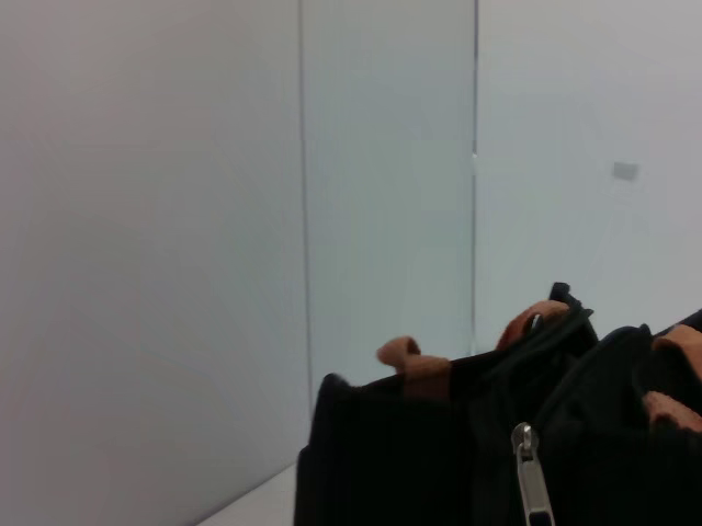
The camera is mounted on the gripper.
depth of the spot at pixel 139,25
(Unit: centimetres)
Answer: 47.1 cm
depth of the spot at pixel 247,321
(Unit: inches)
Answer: 23.3 in
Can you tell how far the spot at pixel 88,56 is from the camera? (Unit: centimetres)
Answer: 43.9 cm
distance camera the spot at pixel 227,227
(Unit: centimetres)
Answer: 56.2 cm
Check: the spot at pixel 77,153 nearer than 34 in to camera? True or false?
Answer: True
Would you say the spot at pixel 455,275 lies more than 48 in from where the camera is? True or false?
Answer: False
